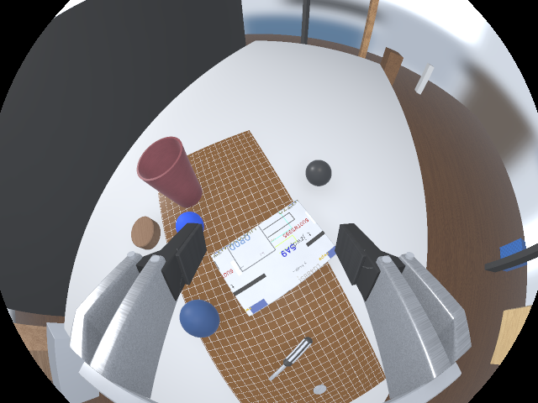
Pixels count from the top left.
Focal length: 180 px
Measured from the fingertips, the cylinder is 24.0 cm away.
Measured from the fingertips, the coin is 26.2 cm away.
Measured from the fingertips, the ball located at (x=319, y=173) is 17.8 cm away.
Measured from the fingertips, the screwdriver is 19.0 cm away.
Measured from the fingertips, the spot at (x=166, y=235) is 22.9 cm away.
Measured from the fingertips, the box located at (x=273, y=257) is 11.5 cm away.
From the current fingertip position, the ball located at (x=199, y=318) is reached by moving 8.0 cm to the left, 12.3 cm down and 1.4 cm forward.
